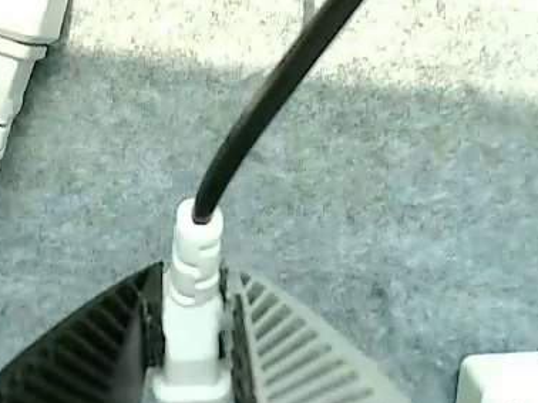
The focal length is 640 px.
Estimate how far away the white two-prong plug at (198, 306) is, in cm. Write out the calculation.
True span ~ 1.2 cm
Edge pixels: (162, 306), (224, 306)
Span in pixels = 224 - 162 = 62 px
Distance = focal length * true span / span in pixels = 640 * 1.2 / 62 = 12.4 cm
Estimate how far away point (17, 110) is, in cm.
17.1
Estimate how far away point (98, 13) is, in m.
0.183
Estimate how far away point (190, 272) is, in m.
0.120
